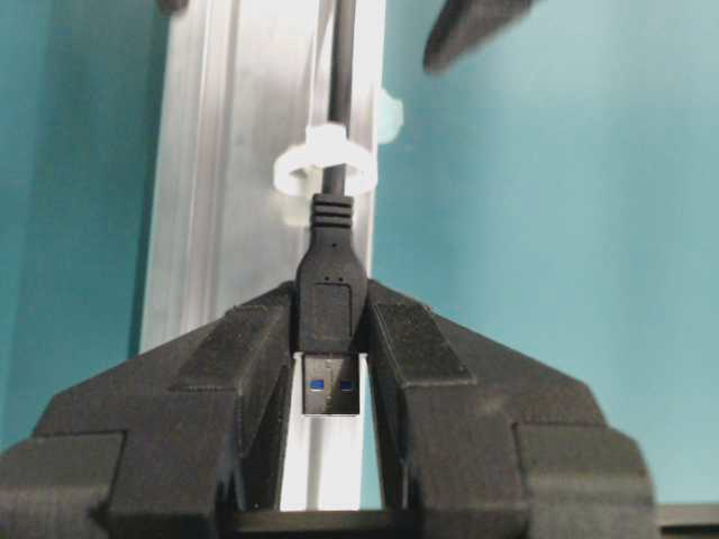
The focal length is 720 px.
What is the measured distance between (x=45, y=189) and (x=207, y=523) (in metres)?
0.168

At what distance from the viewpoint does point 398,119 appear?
225mm

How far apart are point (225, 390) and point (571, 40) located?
19.3cm

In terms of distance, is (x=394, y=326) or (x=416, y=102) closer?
(x=394, y=326)

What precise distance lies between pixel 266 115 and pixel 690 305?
143 millimetres

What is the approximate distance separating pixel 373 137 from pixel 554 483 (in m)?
0.151

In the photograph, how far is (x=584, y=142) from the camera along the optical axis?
0.229 metres

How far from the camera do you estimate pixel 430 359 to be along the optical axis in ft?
0.320

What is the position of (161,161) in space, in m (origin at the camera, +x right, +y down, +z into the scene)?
(-0.050, -0.028, 0.193)

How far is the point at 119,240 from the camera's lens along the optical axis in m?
0.211

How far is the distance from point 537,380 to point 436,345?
2.0 centimetres

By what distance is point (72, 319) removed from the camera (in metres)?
0.206

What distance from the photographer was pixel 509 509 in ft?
0.224

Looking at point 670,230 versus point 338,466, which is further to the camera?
point 670,230

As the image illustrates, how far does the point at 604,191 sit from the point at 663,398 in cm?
6.7

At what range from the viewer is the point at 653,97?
0.764 feet

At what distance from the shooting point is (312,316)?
0.498ft

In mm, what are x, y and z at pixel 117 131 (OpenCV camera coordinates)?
(-69, -40, 215)

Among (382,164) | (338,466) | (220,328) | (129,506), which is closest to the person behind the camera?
(129,506)

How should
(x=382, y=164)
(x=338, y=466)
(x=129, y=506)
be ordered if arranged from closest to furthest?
(x=129, y=506), (x=338, y=466), (x=382, y=164)

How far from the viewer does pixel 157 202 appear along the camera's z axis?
19.1cm

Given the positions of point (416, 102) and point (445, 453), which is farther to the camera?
point (416, 102)

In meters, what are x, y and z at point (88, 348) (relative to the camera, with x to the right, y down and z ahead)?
(-0.074, 0.024, 0.205)
